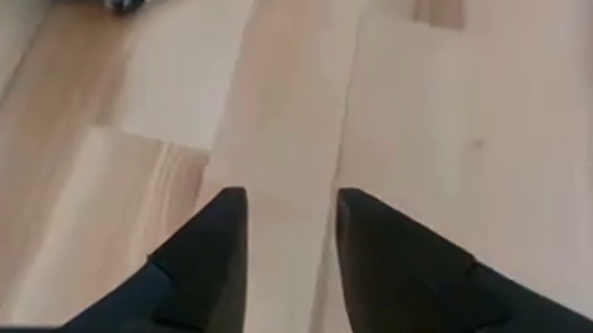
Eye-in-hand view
### Compute the depth of the spot at <501, 166> in camera coordinates. Round it. Reply in plain English.
22 centimetres or so.

### Looking at this photo, what's the depth of the spot at <109, 57>? Round it. Reply in plain English.
Approximately 22 centimetres.

### Which sits further from the lens, the spot at <24, 43> or the spot at <419, 41>? Reply in plain English.
The spot at <419, 41> is further away.

### Looking at this photo, what's the depth of the spot at <4, 34>? Round it. Reply in plain English.
Its depth is about 21 centimetres.

